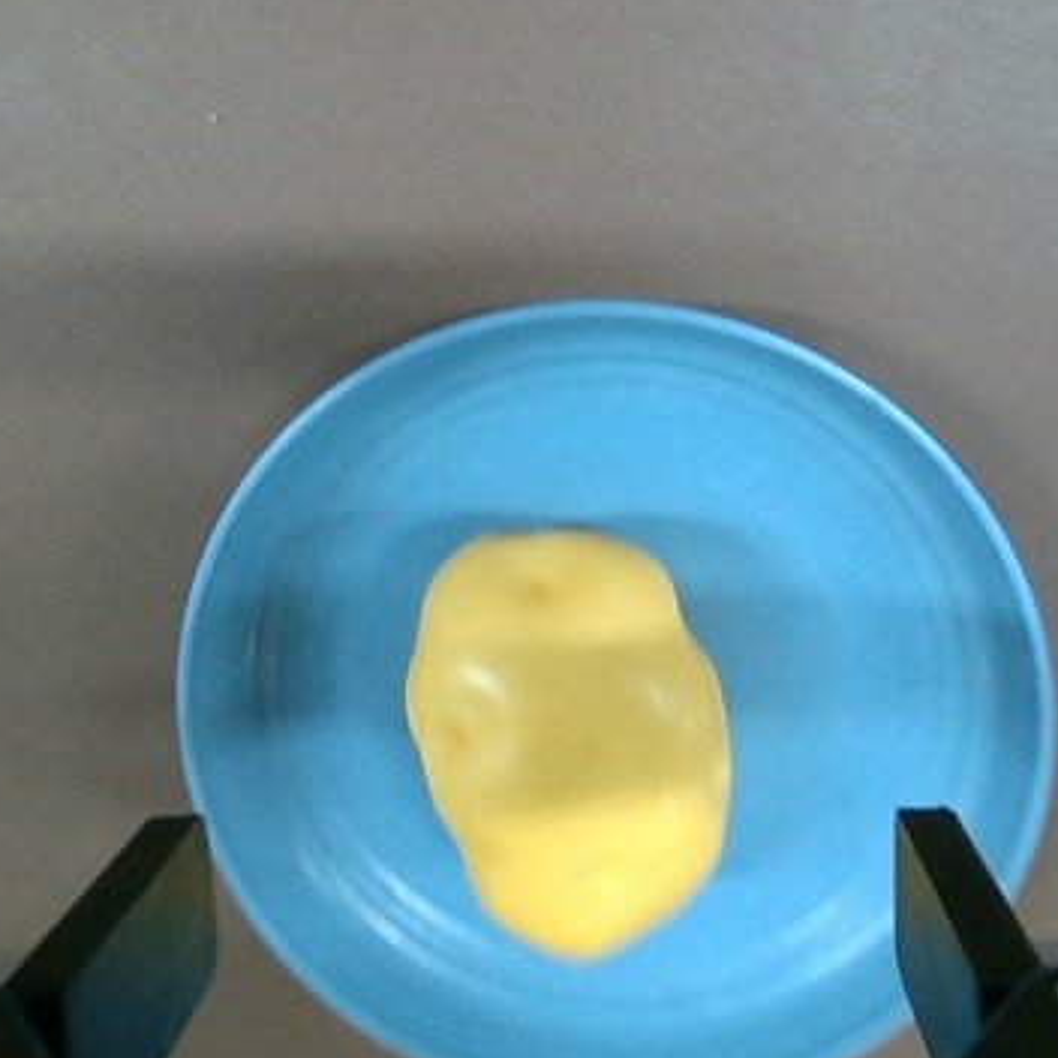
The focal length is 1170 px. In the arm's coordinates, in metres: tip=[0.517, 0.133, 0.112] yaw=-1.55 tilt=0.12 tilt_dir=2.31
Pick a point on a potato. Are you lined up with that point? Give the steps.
Potato: at (569, 731)
Where the gripper would land: (601, 666)
Error right in the picture ≈ -0.006 m
Error up in the picture ≈ -0.012 m
Picture right, in the arm's axes = (cos(yaw), sin(yaw)) = (cos(-1.55), sin(-1.55)) = (0.021, -1.000)
Picture up, in the arm's axes = (-sin(yaw), cos(yaw)) = (1.000, 0.021)
Move = error right · picture right + error up · picture up = -0.006 · (0.021, -1.000) + (-0.012) · (1.000, 0.021) = (-0.012, 0.006) m
Target = tip + move = (0.517, 0.133) + (-0.012, 0.006) = (0.505, 0.139) m
Length of the move = √((-0.012)² + 0.006²) = 0.013 m
Lined up (within 0.02 m)? 0.013 < 0.02, so yes
